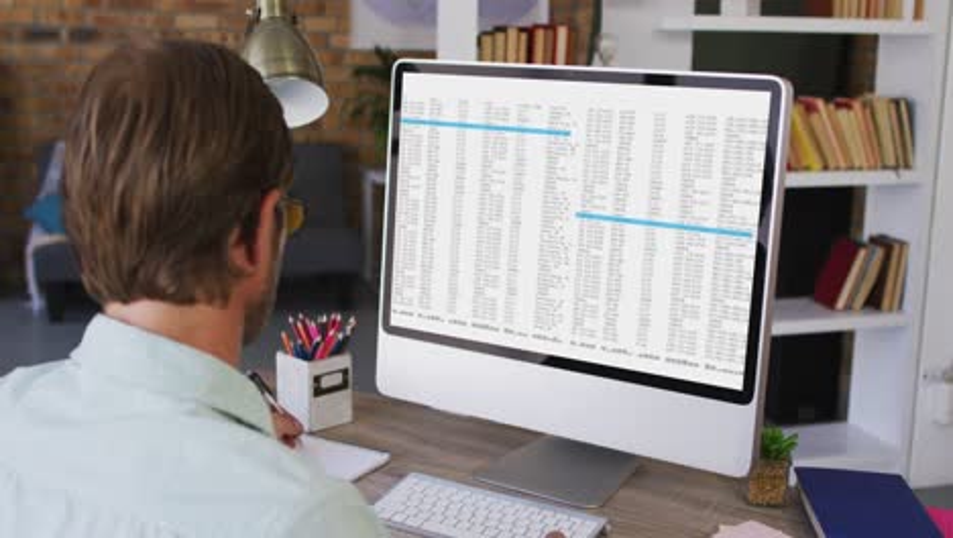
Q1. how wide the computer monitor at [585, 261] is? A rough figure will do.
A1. 57 cm

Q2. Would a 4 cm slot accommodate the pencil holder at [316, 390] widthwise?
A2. no

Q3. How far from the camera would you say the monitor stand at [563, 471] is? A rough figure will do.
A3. 214 cm

